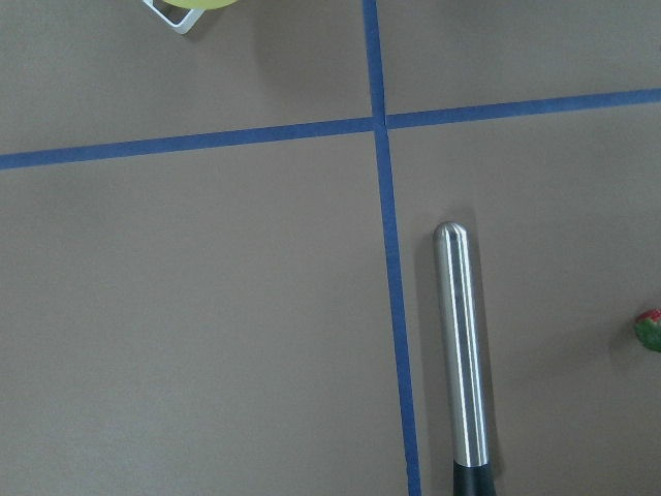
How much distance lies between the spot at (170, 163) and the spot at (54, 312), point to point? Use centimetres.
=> 13.3 cm.
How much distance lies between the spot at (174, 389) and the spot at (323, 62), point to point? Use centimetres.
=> 25.3 cm.
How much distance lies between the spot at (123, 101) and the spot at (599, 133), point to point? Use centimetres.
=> 33.2 cm.
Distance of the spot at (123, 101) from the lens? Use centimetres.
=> 32.6 cm.
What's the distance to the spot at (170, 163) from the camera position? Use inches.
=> 13.0 in.
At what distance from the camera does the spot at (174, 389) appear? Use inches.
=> 13.6 in.
